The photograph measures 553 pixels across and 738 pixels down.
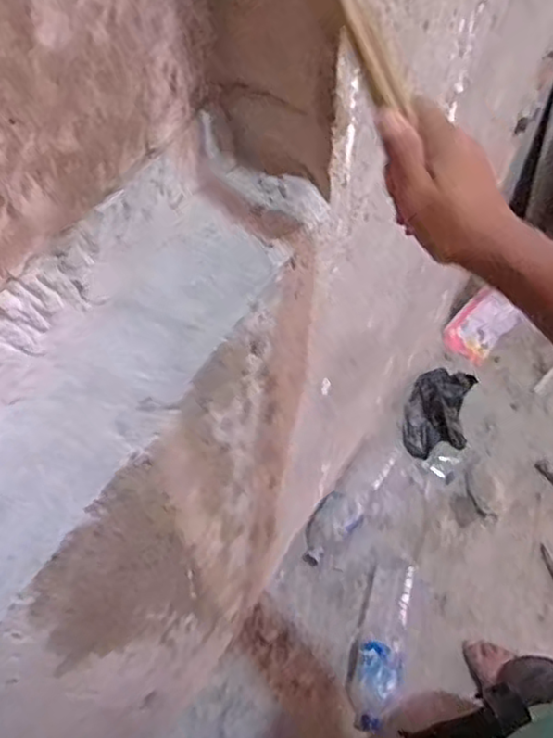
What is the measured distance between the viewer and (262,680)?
4.190ft

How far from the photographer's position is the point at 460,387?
1.550m

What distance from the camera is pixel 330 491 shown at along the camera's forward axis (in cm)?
136.3

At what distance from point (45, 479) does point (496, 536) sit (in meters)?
1.142

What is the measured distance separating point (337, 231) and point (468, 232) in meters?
0.234

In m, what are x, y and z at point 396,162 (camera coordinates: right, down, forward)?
(0.081, -0.139, 0.466)

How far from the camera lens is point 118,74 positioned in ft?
1.573

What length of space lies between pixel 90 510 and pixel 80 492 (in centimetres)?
1.6

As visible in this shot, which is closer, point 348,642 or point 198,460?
point 198,460

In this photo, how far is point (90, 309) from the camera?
0.558m

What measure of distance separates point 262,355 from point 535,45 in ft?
2.622

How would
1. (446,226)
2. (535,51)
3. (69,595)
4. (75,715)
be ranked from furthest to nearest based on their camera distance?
1. (535,51)
2. (75,715)
3. (69,595)
4. (446,226)

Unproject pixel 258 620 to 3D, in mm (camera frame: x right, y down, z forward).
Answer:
(-35, 497, 1320)

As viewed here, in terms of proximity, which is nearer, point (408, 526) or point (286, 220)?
point (286, 220)

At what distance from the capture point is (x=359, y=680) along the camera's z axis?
4.056ft

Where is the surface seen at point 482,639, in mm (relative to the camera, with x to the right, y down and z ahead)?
(404, 531, 1325)

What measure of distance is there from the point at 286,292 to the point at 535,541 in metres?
1.025

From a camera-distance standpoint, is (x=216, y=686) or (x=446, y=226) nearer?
(x=446, y=226)

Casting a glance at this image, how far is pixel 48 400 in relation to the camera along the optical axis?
1.719 ft

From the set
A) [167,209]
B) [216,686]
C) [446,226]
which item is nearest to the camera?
[446,226]

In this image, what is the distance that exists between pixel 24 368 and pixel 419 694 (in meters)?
1.061

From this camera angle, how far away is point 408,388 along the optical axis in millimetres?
1587

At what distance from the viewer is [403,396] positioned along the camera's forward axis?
5.124 ft
